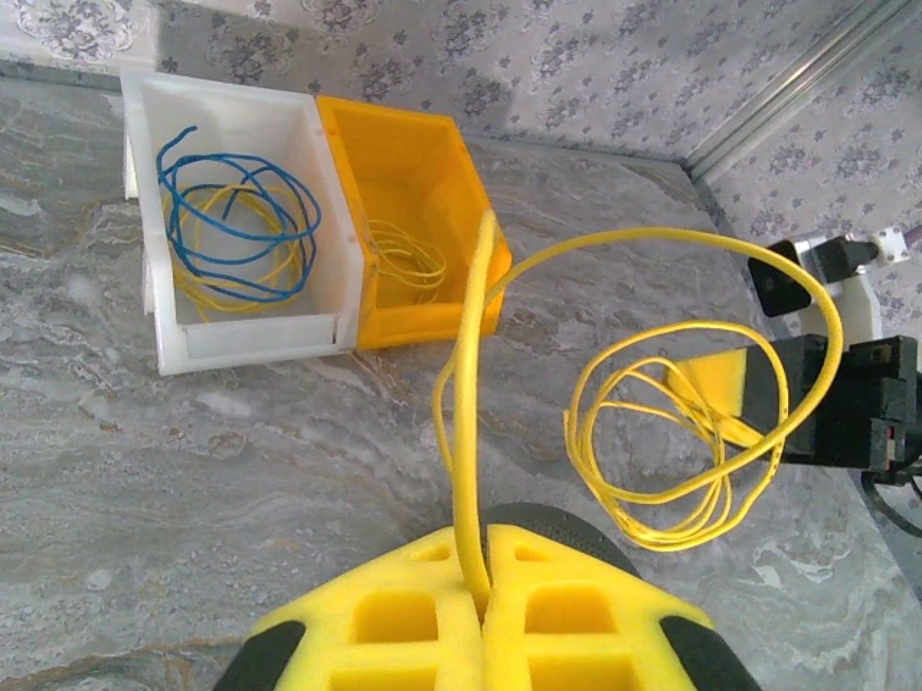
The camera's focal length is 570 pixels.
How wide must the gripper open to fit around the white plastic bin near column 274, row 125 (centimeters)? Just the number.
12.2

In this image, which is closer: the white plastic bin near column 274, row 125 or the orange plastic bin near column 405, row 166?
white plastic bin

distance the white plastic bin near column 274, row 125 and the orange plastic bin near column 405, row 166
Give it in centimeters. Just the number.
12.2

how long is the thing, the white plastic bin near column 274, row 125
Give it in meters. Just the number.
0.184

